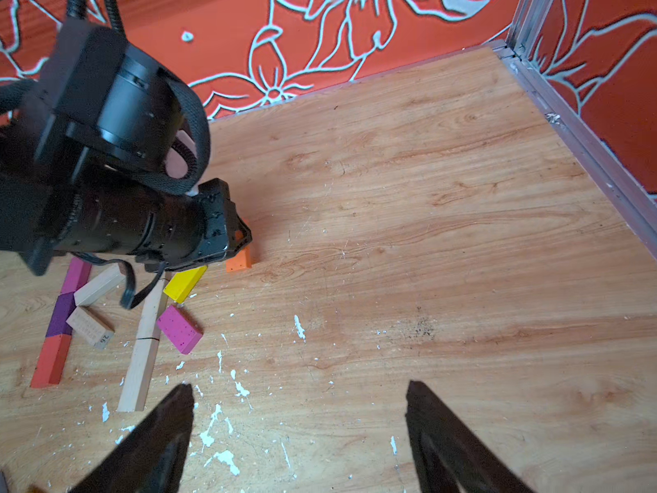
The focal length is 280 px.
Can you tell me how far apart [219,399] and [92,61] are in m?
0.308

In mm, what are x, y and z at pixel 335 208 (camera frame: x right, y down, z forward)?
(8, -52, 404)

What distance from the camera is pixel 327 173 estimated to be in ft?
1.433

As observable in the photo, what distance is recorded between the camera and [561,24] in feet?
1.563

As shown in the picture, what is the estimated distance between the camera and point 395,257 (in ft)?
1.170

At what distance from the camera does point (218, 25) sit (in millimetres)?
450

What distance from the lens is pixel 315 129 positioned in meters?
0.489

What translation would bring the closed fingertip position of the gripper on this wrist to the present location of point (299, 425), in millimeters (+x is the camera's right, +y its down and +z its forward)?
(-22, 123, 191)

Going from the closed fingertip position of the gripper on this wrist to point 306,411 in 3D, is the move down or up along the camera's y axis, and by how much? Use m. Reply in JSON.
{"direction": "down", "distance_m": 0.112}

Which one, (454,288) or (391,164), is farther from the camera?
(391,164)

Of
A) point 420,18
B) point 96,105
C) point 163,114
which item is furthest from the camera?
point 420,18

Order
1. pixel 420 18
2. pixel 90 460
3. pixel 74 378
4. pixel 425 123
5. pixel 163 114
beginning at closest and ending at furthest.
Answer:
1. pixel 163 114
2. pixel 90 460
3. pixel 74 378
4. pixel 425 123
5. pixel 420 18

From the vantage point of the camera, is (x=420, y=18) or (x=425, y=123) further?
(x=420, y=18)

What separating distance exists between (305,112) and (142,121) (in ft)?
1.306

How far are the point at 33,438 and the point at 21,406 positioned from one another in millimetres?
53

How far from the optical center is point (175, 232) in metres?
0.220

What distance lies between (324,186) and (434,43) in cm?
35.1

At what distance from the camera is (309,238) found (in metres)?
0.387

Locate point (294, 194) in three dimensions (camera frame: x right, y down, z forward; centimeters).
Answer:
(-5.6, -7.7, 42.8)

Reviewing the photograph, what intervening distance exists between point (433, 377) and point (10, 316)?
63.3 centimetres

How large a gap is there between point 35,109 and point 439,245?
380mm

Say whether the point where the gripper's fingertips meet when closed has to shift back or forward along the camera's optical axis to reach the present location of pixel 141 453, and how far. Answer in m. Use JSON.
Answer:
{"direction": "back", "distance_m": 0.033}

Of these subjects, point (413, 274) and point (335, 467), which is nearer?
point (335, 467)

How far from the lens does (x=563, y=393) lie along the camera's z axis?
275 mm

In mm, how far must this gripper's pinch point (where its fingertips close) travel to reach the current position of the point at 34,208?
172

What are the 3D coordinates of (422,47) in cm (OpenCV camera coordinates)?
(17.5, -35.0, 53.3)

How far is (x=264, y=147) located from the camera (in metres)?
0.489
